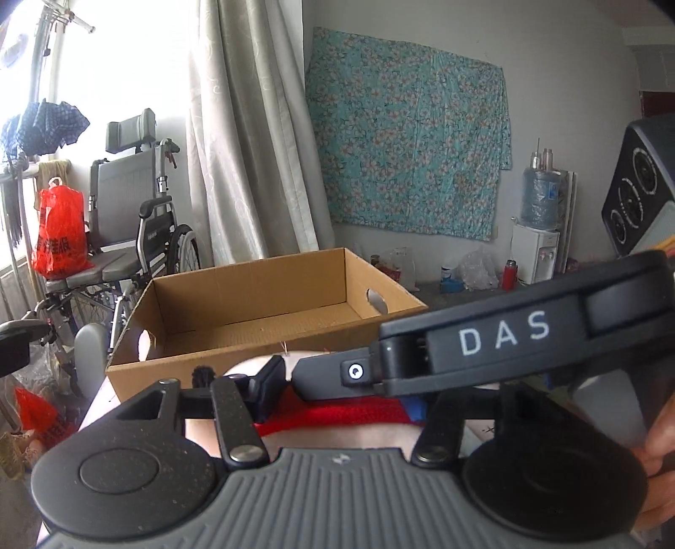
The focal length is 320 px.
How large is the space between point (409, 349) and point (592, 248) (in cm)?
298.1

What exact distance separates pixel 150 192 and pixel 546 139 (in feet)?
8.251

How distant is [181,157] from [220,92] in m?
0.772

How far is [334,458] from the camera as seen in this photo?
0.058 m

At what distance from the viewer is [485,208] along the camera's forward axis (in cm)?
183.7

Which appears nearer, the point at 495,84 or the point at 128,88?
the point at 128,88

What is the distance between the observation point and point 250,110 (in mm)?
887

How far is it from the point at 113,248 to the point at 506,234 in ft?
7.769

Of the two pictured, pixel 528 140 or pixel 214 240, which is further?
pixel 528 140

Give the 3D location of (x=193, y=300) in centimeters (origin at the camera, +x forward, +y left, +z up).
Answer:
(54.6, 27.1, -2.8)

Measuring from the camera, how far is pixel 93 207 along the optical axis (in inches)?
50.54

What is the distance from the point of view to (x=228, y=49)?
0.778 metres

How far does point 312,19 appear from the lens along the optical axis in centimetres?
126.4

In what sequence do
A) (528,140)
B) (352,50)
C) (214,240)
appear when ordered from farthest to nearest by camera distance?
(528,140)
(352,50)
(214,240)

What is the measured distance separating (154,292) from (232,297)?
0.152 meters

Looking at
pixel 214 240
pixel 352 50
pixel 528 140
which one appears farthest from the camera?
pixel 528 140

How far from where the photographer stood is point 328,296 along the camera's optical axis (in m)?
0.633

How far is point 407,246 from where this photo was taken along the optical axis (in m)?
1.844

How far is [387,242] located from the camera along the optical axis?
1.815m

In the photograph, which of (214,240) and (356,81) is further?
(356,81)

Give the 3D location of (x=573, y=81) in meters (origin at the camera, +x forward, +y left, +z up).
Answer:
(1.530, -1.816, 1.577)

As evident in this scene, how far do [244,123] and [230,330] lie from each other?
688mm

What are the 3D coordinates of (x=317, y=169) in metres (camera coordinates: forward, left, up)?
(1.008, 0.071, 0.390)
